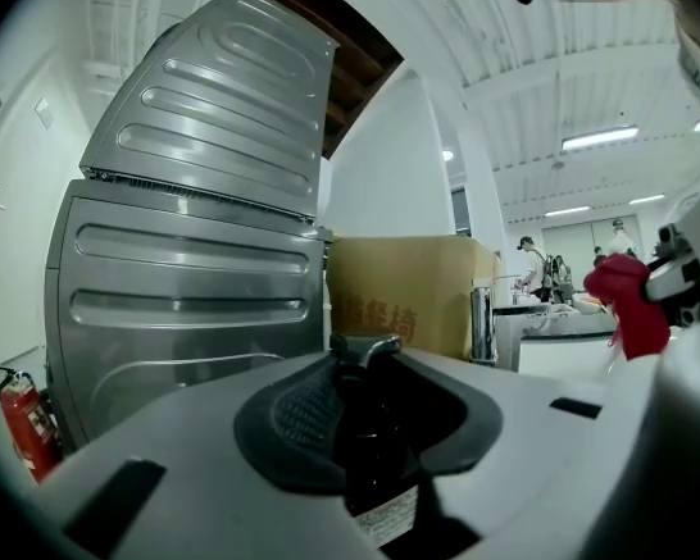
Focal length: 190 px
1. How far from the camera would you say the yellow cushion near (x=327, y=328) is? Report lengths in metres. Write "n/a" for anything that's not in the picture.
n/a
